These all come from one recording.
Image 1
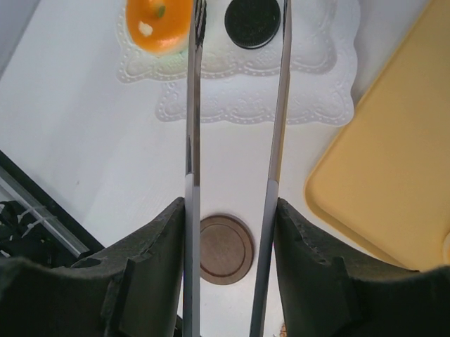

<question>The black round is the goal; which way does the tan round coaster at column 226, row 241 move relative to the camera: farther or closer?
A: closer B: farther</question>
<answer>A: closer</answer>
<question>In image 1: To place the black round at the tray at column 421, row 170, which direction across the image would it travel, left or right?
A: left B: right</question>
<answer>B: right</answer>
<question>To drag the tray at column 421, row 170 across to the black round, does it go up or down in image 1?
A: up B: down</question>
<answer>A: up</answer>
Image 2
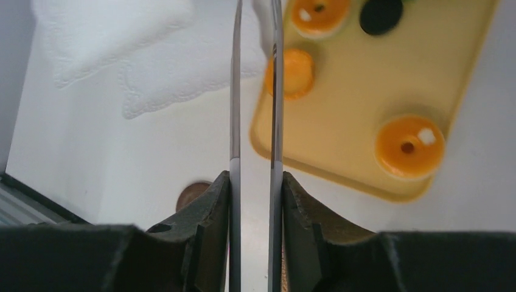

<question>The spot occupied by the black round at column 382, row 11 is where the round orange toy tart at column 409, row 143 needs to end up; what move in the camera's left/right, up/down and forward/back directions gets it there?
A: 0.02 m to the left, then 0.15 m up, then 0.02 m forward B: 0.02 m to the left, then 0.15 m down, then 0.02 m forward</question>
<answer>A: 0.02 m to the left, then 0.15 m up, then 0.02 m forward</answer>
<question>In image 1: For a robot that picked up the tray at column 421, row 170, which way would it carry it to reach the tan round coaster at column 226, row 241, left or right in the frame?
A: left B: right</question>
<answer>A: left</answer>
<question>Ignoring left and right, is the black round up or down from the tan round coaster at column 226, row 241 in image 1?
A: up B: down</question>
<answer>A: up</answer>
